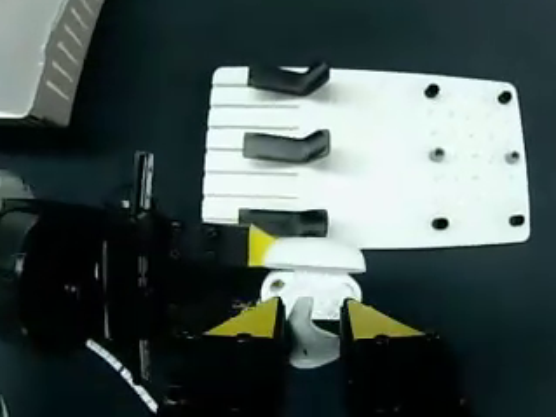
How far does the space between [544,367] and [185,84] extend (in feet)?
1.526

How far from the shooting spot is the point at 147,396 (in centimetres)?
30.2

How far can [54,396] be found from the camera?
12.22 inches

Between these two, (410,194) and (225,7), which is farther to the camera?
(225,7)

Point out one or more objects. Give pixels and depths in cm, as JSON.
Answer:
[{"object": "black stands", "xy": [284, 145], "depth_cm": 28.3}]

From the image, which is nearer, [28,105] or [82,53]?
[28,105]

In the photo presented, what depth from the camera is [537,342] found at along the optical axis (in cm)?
28.7

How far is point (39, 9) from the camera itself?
0.354 m

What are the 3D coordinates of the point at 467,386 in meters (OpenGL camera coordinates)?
(0.174, -0.177, -0.289)

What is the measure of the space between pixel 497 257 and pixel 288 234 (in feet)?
0.644

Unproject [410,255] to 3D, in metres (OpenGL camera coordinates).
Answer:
(0.113, -0.043, -0.302)

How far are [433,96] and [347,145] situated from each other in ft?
0.304

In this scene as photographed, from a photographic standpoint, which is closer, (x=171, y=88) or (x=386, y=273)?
(x=386, y=273)

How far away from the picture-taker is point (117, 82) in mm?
333

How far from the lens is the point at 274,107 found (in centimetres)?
31.2

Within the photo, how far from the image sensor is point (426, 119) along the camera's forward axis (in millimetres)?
302

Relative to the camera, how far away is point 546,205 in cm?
29.6

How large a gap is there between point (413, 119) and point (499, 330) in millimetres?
218
